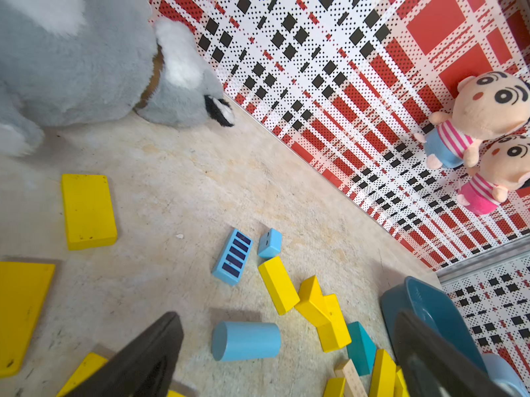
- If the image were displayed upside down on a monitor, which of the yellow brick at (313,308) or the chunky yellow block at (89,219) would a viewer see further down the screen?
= the chunky yellow block
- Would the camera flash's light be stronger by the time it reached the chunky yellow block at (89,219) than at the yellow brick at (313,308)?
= yes
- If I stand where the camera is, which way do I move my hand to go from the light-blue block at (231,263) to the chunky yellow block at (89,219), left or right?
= left
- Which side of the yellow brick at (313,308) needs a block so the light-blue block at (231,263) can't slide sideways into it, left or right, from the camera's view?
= left
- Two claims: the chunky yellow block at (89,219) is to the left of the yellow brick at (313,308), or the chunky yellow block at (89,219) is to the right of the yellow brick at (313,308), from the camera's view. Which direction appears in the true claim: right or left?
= left
